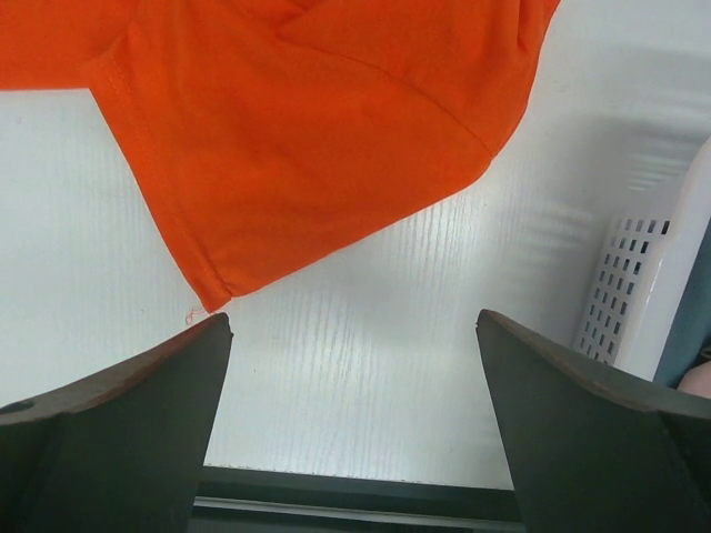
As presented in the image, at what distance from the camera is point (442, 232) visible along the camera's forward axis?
264 millimetres

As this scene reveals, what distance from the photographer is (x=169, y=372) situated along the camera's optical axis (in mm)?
102

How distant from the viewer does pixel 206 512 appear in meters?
0.294

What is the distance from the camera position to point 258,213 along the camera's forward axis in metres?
0.257

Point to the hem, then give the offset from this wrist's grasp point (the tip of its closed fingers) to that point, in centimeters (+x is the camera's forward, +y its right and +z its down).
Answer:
(166, 209), offset (10.5, -11.1, -5.5)

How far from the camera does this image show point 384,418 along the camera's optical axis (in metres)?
0.286

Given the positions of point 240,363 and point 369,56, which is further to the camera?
point 240,363

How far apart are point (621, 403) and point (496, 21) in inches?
8.42

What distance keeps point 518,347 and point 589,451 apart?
0.036 meters

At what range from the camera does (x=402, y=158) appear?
0.826 ft

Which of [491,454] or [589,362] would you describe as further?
[491,454]

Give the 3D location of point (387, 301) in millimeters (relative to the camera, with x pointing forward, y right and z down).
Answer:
(271, 19, 18)

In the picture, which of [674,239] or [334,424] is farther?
[334,424]

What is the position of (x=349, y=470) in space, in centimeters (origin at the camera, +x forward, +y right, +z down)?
(29.3, -0.5, 13.4)

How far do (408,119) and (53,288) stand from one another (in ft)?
0.772

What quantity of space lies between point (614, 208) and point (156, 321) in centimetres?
29.3

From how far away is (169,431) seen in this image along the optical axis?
0.102m

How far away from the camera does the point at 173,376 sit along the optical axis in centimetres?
10.4
